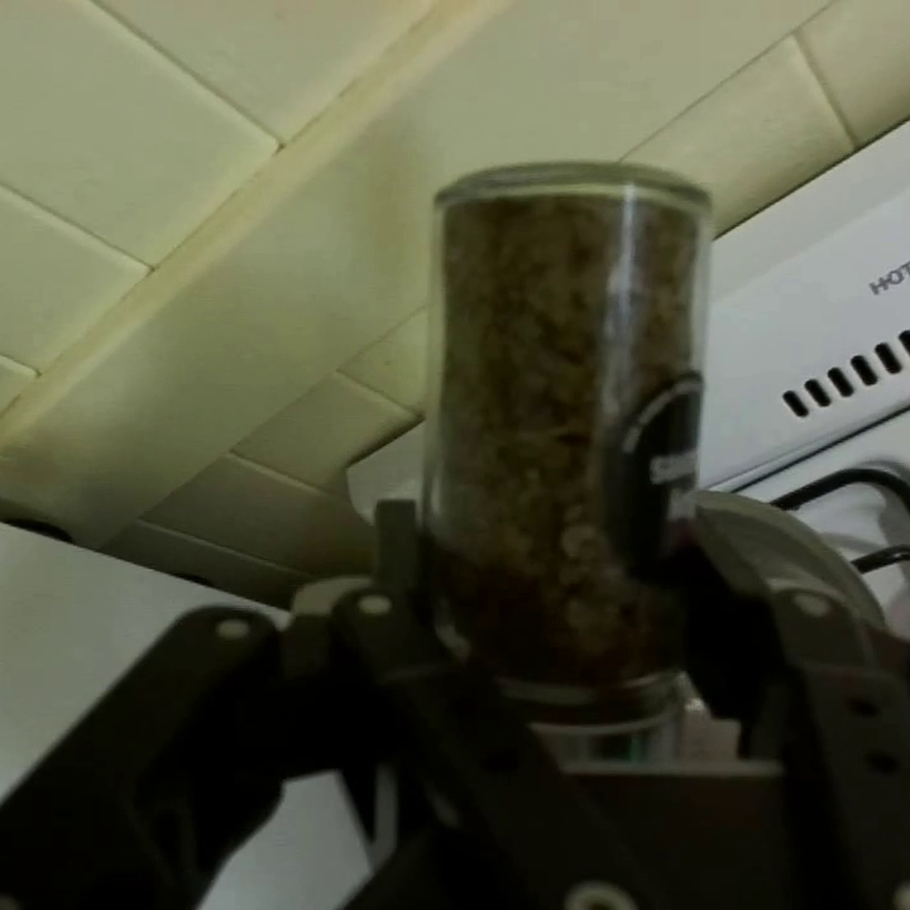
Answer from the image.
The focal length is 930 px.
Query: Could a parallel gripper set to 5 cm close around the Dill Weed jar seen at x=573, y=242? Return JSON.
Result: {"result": true}
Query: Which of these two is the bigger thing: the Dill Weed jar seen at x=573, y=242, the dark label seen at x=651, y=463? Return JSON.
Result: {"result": "Dill Weed jar"}
